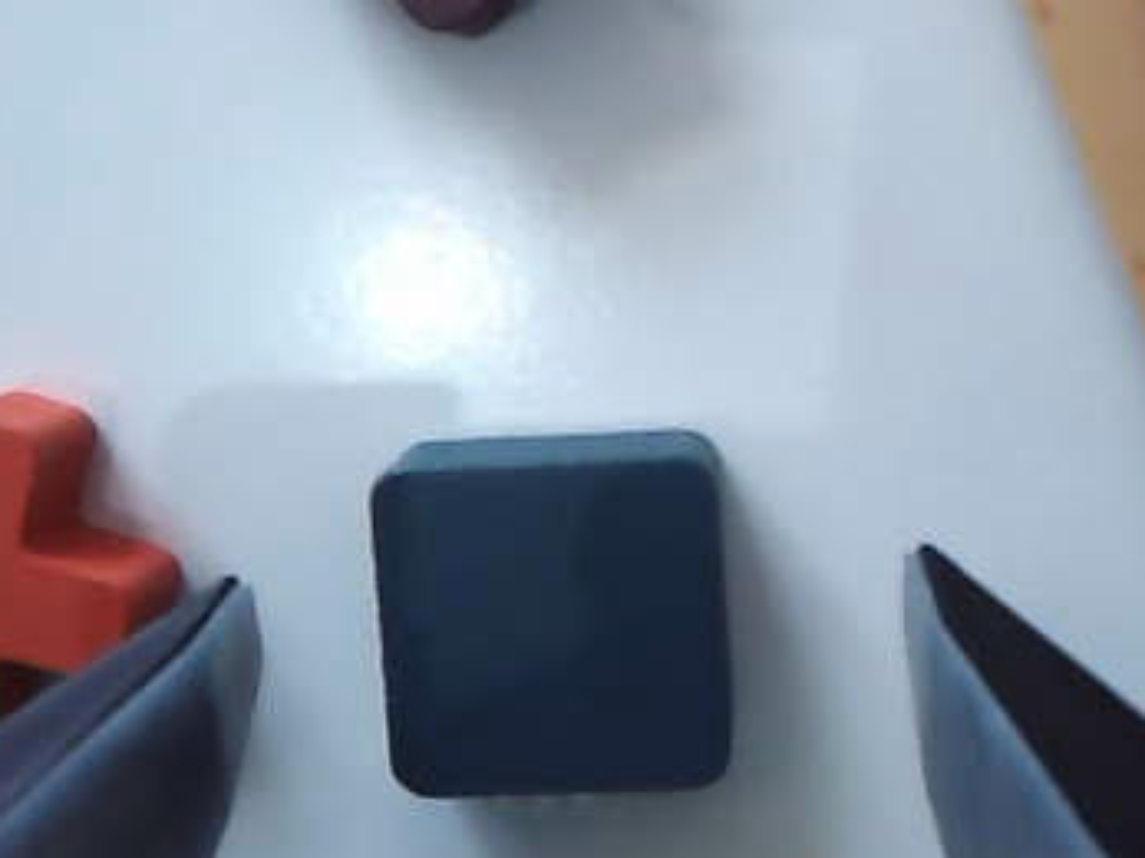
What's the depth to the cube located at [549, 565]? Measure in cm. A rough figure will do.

14

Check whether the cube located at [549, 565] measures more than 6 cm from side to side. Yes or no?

No

